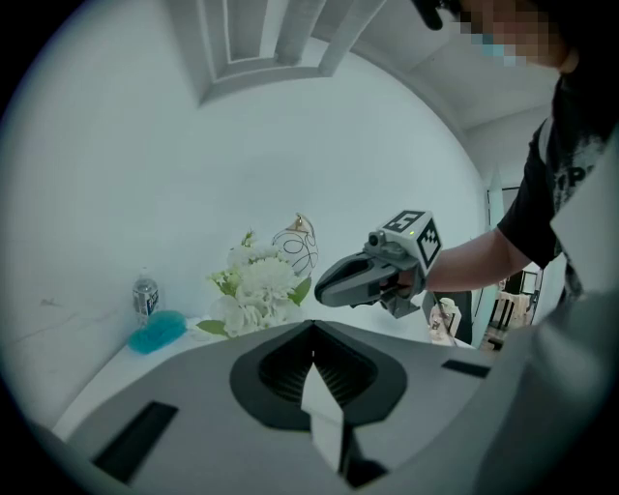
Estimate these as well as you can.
Of the spot at pixel x=400, y=246 and the spot at pixel x=394, y=212, the camera is closer to the spot at pixel x=400, y=246.
The camera is separated from the spot at pixel x=339, y=159 by 55 cm.
From where the picture was taken, the spot at pixel x=213, y=249 is about 43 cm away.
The image puts the spot at pixel x=189, y=153 at a depth of 38 cm.
